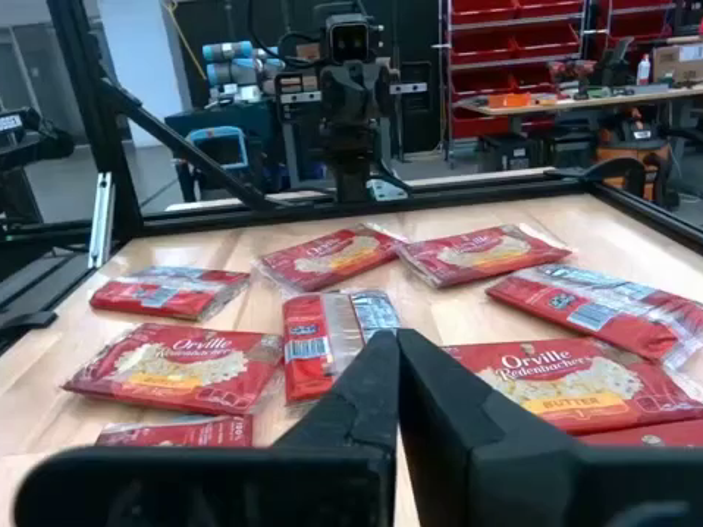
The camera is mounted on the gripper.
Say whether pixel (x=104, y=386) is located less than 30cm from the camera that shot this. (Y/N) N
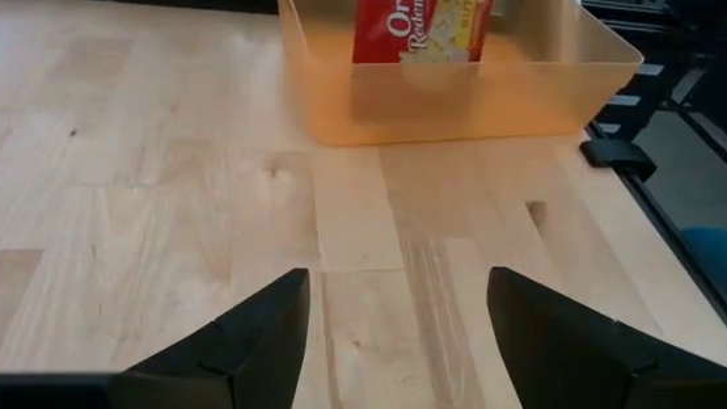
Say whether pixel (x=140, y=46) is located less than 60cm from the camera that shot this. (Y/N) Y
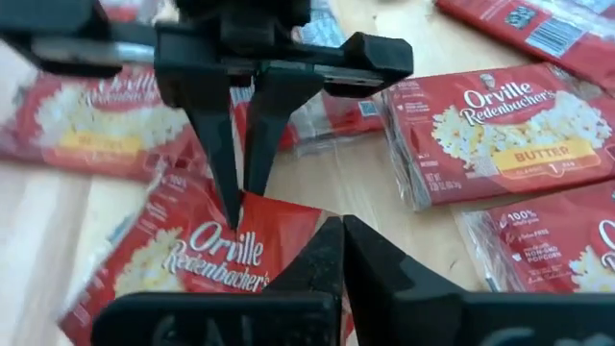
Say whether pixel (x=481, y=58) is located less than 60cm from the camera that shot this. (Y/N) Y
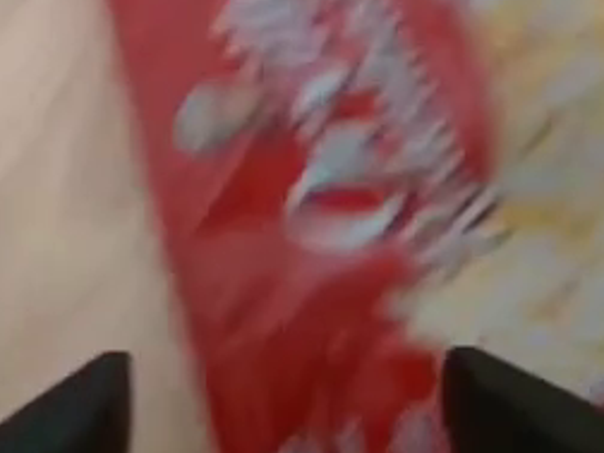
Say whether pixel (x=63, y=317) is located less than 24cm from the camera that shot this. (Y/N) Y
